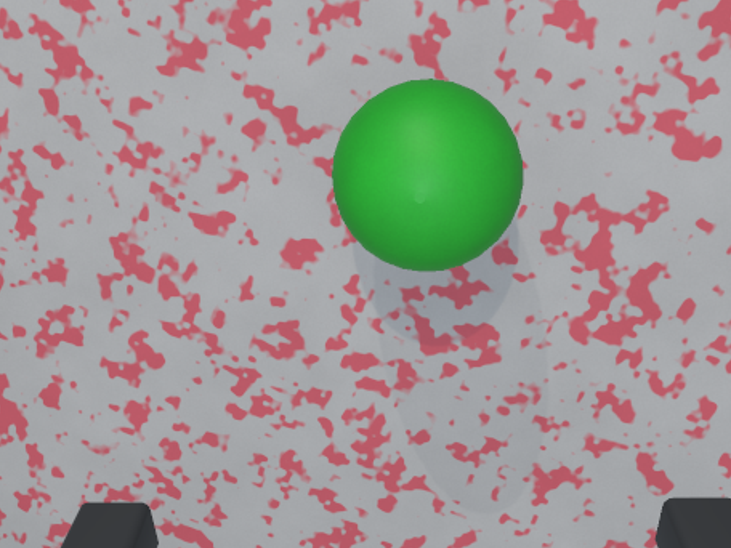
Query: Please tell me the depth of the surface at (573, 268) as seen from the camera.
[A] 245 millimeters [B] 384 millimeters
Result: A
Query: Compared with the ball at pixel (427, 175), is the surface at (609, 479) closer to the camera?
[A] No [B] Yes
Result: A
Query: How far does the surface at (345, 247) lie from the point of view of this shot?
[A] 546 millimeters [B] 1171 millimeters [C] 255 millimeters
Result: C
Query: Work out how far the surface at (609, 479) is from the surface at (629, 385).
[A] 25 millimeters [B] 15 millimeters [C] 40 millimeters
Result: C
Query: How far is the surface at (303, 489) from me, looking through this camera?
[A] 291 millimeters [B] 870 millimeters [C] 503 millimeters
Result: A
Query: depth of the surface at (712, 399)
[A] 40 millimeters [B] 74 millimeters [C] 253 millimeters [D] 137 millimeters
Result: C
